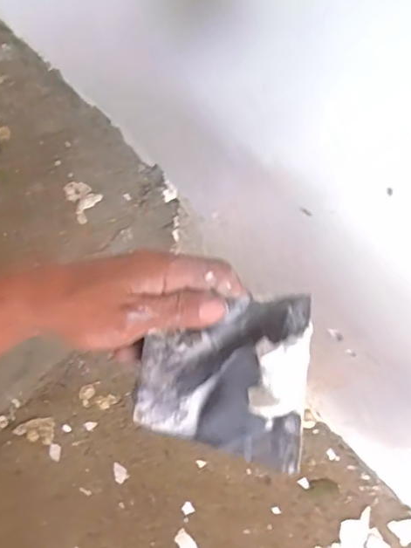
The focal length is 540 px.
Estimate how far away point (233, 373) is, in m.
0.317
